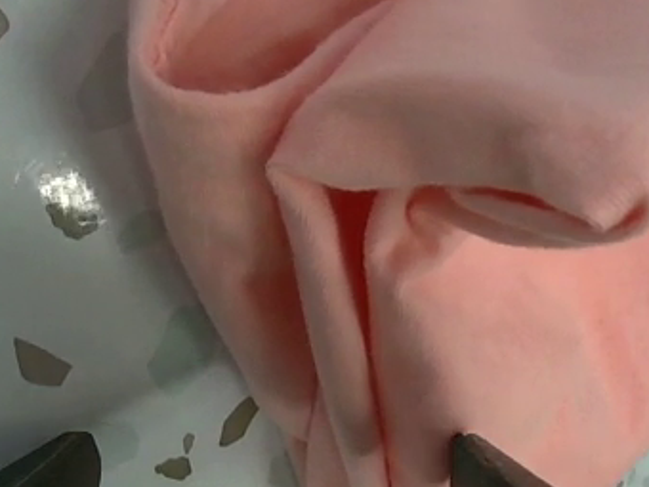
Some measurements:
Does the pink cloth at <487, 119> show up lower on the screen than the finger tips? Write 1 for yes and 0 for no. 0
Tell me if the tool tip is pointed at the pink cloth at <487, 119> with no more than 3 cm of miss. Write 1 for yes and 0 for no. 0
